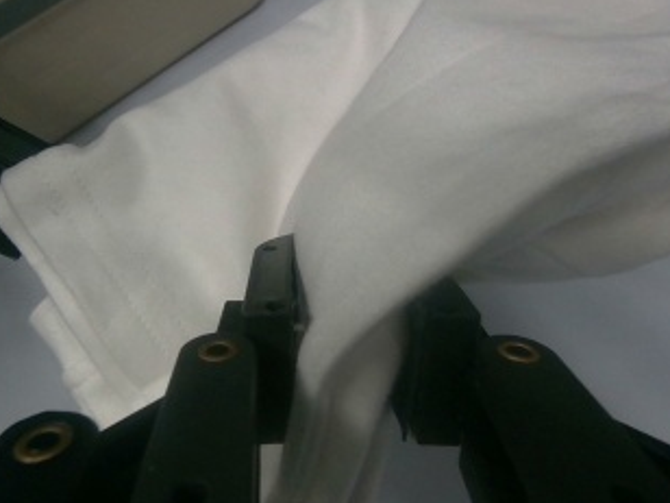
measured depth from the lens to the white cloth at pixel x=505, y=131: 8.1 cm.
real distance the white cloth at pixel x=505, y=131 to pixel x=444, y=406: 4.6 cm.
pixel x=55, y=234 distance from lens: 8.9 cm.
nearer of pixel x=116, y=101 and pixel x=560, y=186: Pixel x=560, y=186.
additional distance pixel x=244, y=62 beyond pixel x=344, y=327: 3.4 cm.
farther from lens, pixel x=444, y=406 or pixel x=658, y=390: Pixel x=658, y=390.
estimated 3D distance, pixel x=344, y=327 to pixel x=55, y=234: 6.1 cm.
